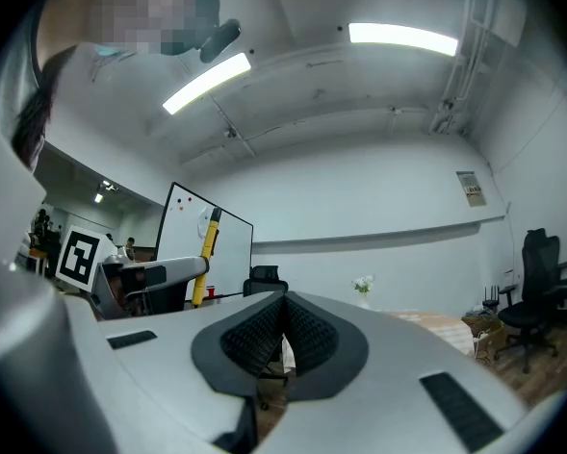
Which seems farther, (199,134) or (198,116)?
(199,134)

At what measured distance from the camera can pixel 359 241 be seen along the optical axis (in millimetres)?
1573

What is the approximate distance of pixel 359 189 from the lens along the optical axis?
1602 millimetres

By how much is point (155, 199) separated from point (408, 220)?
370.6 cm

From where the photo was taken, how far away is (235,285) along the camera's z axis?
1484mm

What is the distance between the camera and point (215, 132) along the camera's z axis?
2051mm

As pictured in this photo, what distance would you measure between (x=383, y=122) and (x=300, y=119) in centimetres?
124.5

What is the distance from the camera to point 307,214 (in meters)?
1.749

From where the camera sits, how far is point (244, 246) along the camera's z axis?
173.6 cm

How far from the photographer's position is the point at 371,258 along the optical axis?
1.477 meters

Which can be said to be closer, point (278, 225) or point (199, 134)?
point (278, 225)

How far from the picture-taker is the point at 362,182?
5.274 feet

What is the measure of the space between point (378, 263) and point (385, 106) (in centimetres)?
201.6

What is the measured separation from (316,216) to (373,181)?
851mm

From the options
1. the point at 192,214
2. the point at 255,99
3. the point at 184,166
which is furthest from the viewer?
the point at 184,166

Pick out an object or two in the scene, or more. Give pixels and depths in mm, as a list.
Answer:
- knife [206,253]: 187 mm

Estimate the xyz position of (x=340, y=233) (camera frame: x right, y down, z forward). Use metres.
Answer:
(0.634, 0.072, 1.550)

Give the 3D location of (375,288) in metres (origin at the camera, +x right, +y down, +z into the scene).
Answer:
(1.012, 0.685, 1.371)
